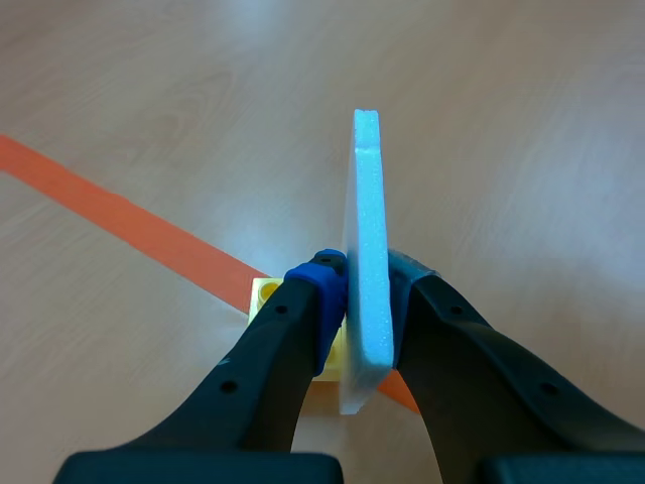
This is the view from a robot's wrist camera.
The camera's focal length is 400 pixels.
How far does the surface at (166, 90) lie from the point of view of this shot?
Approx. 252mm.
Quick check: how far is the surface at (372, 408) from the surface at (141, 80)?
Approx. 248mm.
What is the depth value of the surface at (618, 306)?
Approx. 160mm.
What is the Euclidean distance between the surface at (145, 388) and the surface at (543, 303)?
Approx. 162mm.
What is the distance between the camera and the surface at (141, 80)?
Approx. 259mm.
